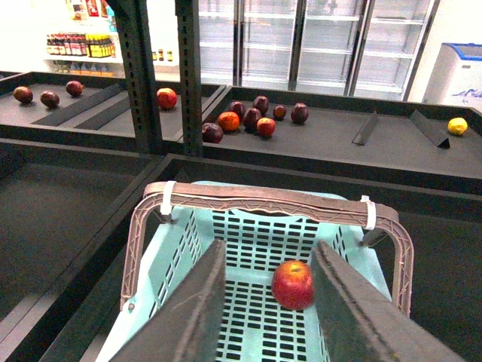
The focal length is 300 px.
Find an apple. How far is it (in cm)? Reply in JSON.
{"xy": [293, 284], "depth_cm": 51.2}
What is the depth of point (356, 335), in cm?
6.8
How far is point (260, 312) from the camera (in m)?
0.531
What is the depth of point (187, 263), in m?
0.490
